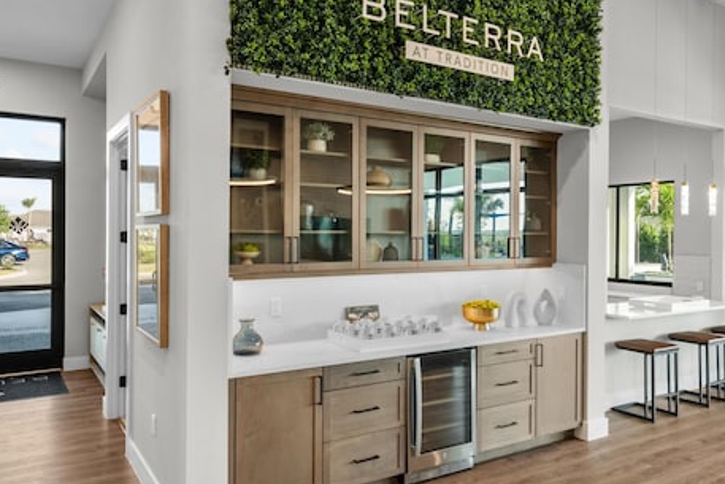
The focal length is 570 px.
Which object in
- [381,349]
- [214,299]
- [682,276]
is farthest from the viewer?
[682,276]

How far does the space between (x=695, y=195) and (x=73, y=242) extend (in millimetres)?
7079

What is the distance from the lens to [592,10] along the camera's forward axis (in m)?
4.27

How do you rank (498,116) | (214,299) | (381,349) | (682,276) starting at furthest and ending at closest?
(682,276)
(498,116)
(381,349)
(214,299)

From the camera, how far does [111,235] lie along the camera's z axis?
187 inches

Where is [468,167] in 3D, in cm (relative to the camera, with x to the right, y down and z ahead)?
(78, -55, 419)

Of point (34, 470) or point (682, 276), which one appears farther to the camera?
point (682, 276)

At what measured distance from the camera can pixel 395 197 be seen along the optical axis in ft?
12.7

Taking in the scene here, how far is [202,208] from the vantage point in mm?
2788

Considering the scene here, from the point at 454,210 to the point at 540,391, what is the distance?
1.43 metres

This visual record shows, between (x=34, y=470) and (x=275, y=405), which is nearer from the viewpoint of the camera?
(x=275, y=405)

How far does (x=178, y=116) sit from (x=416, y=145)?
1.67 meters

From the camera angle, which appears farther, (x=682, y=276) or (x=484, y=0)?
(x=682, y=276)

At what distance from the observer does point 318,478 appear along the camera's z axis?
317 cm

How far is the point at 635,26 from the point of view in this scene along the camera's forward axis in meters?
5.13

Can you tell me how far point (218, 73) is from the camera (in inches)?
111

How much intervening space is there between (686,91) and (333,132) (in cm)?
394

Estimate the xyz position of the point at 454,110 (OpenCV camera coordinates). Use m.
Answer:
(0.61, -0.88, 3.80)

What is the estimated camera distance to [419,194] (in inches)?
155

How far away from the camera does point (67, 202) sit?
6.47 metres

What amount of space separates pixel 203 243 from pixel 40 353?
15.6 feet

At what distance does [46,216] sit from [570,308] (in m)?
5.61

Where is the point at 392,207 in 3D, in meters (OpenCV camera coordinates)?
(0.20, -0.24, 3.86)
